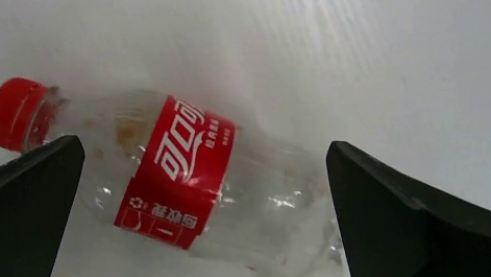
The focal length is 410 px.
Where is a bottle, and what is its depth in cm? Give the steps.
Location: (174, 175)
Edges: (148, 235), (197, 108)
Size in the image = sqrt((197 - 148)^2 + (235 - 108)^2) = 136 px
Actual size: about 5.7 cm
Distance from the camera = focal length * actual size / size in the image = 410 * 5.7 / 136 = 17.2 cm
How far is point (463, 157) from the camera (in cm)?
22.0
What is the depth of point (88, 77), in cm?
20.0
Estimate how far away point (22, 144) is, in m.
0.17
